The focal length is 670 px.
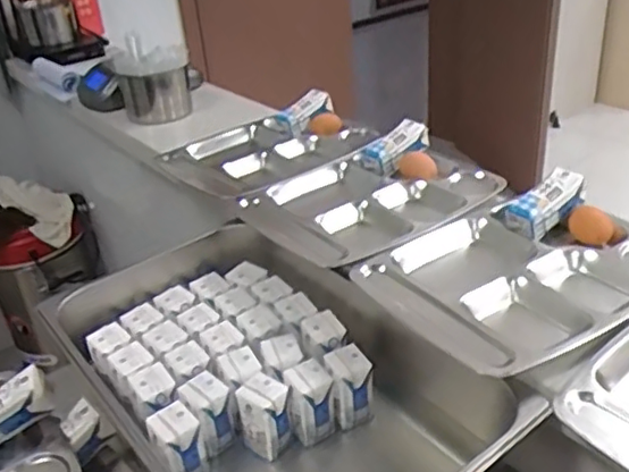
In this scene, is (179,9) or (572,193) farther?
(179,9)

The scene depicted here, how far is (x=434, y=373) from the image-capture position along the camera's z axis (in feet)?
2.706

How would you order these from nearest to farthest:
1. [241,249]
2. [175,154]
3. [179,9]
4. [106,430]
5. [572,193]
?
[106,430]
[572,193]
[241,249]
[175,154]
[179,9]

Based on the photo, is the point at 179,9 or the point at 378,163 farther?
the point at 179,9

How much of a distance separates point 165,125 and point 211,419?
0.672 metres

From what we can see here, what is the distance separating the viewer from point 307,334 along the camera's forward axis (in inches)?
31.57

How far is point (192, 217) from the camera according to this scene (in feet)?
5.408

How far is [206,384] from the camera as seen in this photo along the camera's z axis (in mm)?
733

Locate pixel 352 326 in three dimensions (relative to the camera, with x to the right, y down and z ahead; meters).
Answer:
(0.048, 0.113, 0.838)

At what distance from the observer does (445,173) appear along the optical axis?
3.210 ft

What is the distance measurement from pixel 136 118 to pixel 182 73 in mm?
129

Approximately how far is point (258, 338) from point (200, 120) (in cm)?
58.4

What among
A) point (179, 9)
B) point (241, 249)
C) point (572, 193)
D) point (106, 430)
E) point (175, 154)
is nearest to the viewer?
point (106, 430)

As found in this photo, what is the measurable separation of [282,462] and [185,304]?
0.239 m

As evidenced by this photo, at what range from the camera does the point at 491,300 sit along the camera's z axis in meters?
0.730

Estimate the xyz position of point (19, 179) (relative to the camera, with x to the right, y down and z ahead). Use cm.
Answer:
(-69.0, -13.2, 157.2)

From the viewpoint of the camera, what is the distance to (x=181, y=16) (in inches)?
74.65

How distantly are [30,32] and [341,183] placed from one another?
697 mm

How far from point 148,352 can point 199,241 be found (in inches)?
7.21

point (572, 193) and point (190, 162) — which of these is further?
point (190, 162)

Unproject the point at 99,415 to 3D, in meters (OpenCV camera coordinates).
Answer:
(-0.242, 0.202, 0.755)

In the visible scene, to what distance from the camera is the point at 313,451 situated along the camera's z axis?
2.467 feet

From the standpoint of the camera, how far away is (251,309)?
2.762ft
